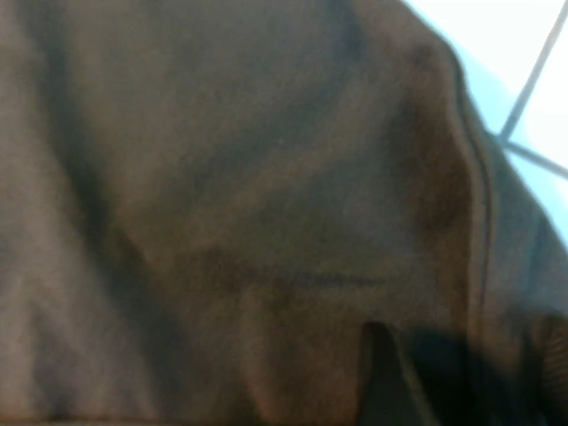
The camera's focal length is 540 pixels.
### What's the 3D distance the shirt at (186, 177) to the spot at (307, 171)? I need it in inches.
1.1 in

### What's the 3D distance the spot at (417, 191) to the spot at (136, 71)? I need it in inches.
2.9 in

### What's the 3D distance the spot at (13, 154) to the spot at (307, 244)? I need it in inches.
2.9 in

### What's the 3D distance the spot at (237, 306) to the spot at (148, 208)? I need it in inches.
1.2 in

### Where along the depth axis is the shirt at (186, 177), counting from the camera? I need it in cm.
12.5 cm

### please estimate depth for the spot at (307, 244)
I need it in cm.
12.5 cm

